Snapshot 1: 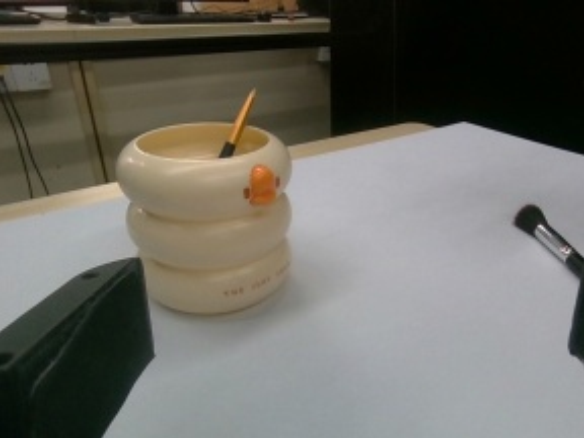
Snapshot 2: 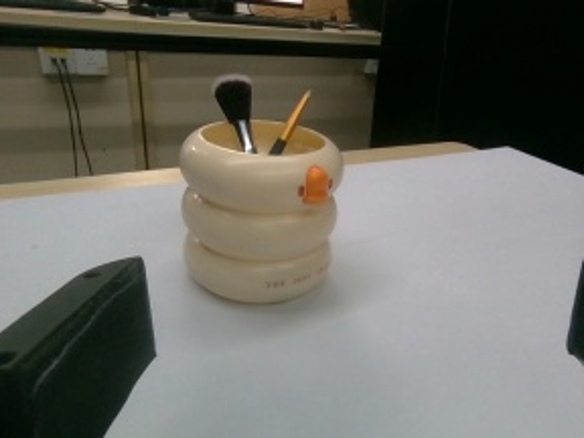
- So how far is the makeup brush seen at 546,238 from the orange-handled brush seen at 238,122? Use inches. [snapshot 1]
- Roughly 10.3 inches.
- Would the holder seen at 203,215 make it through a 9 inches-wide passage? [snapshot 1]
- yes
